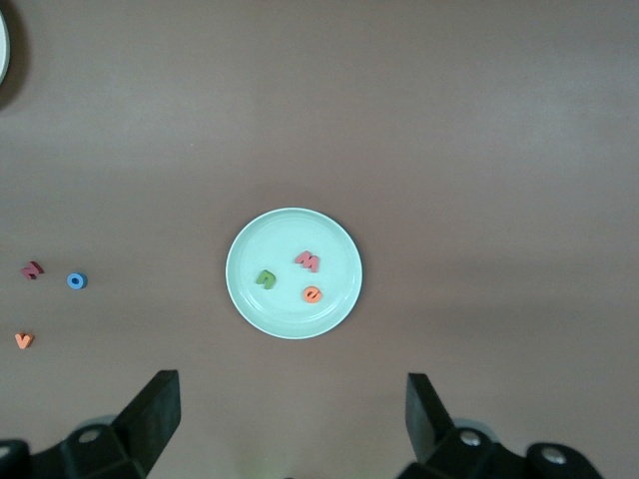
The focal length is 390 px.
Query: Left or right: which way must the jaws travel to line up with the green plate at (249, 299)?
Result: left
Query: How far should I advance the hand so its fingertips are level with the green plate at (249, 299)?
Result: 41.7 cm or so.
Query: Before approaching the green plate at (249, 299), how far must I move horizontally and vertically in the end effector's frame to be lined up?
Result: The gripper should go 9.6 cm to the left and 7.8 cm down.
